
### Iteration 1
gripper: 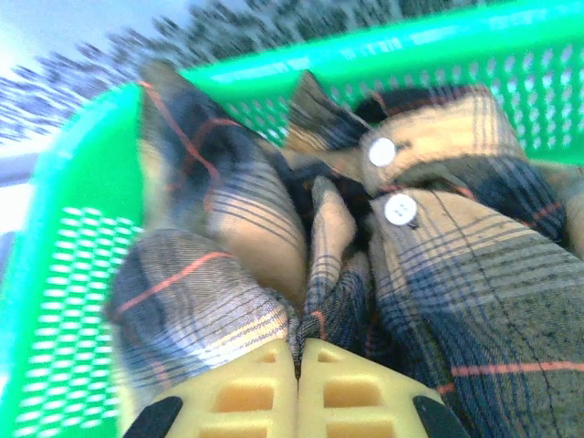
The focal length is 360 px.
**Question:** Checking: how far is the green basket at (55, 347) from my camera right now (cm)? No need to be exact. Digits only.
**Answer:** 20


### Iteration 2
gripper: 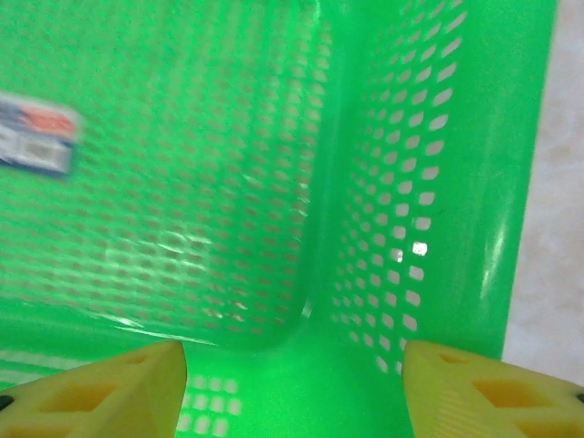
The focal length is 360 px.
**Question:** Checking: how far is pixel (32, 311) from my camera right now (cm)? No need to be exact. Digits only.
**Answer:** 17

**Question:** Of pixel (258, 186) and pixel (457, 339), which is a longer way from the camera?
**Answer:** pixel (258, 186)


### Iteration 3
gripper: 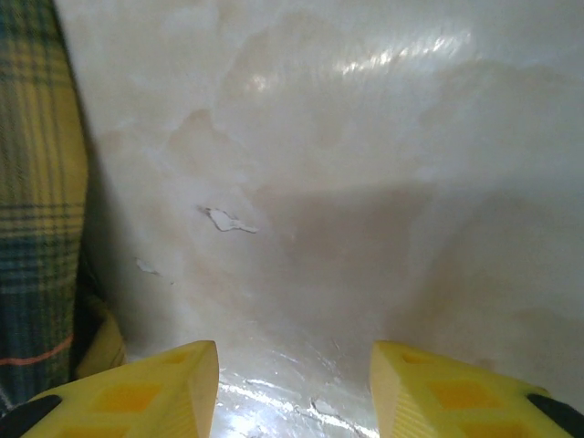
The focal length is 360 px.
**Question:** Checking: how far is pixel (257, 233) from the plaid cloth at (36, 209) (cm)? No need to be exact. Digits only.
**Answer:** 7

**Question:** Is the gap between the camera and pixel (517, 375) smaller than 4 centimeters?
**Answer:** No.

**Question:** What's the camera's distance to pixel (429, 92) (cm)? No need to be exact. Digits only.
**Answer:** 6


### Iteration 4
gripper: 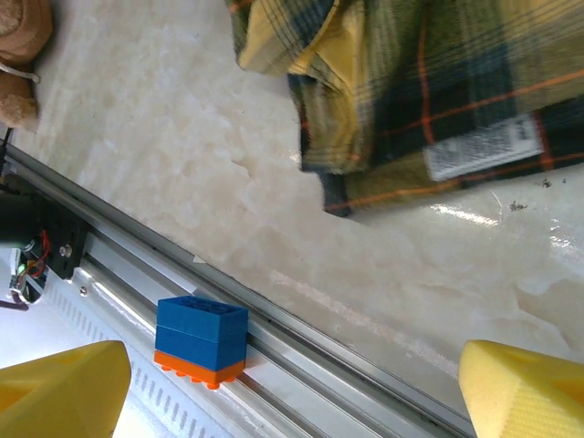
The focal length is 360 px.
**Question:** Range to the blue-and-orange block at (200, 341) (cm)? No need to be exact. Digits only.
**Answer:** 25

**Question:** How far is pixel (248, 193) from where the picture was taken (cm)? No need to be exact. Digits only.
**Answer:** 27

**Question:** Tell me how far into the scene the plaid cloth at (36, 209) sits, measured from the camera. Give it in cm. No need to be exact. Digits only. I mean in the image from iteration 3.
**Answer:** 11

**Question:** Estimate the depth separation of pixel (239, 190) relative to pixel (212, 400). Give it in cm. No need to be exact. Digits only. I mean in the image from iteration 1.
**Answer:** 8

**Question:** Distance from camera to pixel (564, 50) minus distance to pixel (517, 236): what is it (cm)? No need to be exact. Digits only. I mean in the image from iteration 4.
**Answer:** -3

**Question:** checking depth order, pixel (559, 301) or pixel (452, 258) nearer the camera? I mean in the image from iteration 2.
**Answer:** pixel (452, 258)

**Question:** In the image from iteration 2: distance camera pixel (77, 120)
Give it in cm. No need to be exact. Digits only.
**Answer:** 17

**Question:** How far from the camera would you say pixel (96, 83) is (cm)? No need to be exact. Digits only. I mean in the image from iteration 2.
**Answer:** 18

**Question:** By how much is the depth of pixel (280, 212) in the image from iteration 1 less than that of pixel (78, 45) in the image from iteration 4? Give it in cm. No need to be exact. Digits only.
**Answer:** 27

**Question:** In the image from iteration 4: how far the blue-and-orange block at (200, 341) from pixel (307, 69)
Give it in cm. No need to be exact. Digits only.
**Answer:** 19

